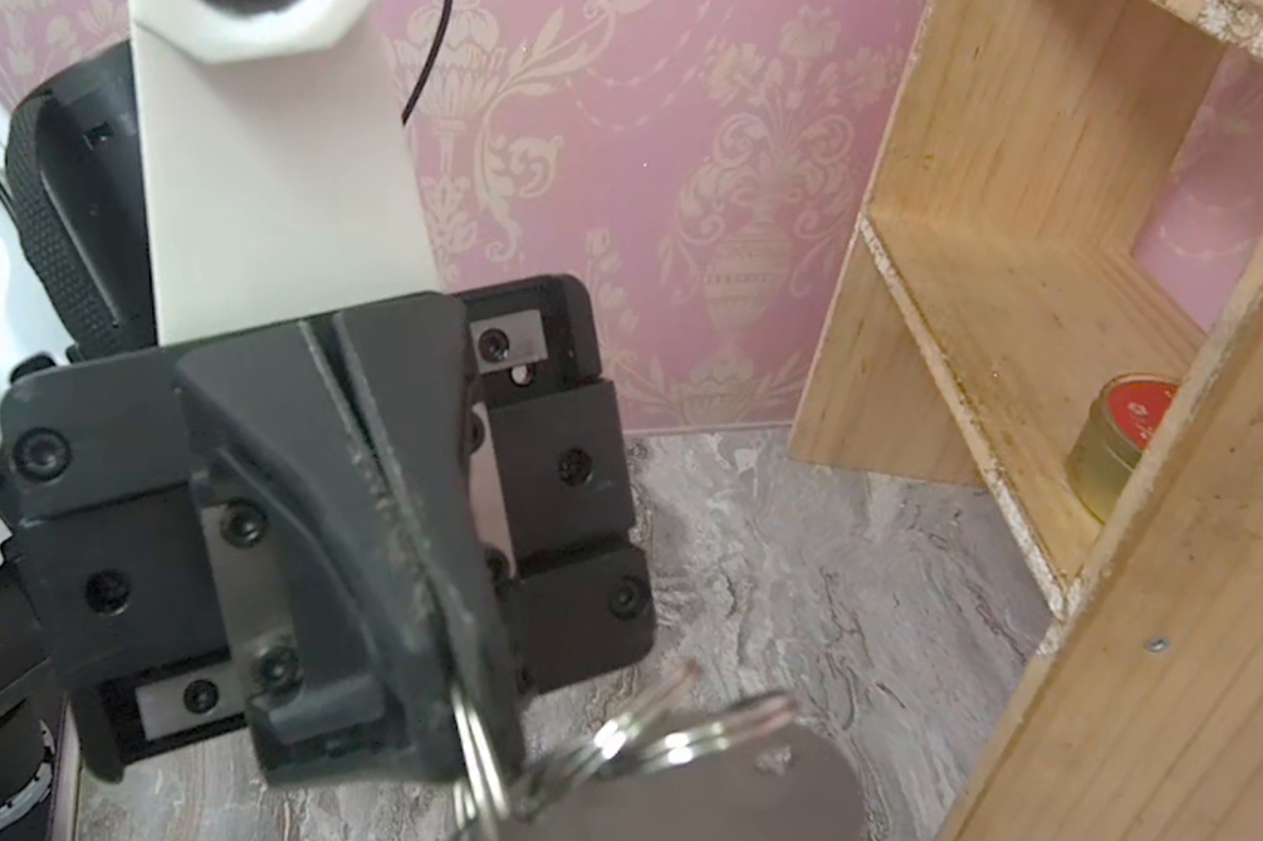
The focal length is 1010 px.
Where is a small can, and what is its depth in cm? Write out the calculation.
Position in the image: (1132, 403)
Edges: (1081, 498), (1147, 376)
Span in pixels = √((1147 - 1081)² + (498 - 376)²) = 139 px
Physical span ≈ 6.7 cm
Depth = focal length · physical span / span in pixels = 1010 · 6.7 / 139 = 48.7 cm
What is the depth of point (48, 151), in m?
0.22
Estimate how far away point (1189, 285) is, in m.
0.71
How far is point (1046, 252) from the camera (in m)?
0.73
